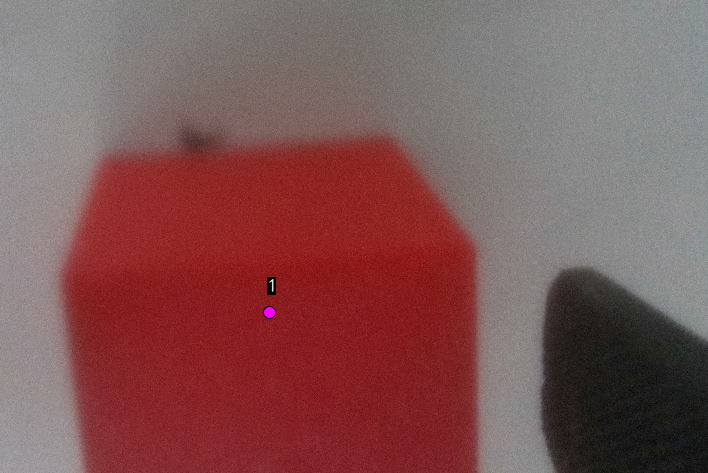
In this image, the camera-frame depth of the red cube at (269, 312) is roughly 4 inches.
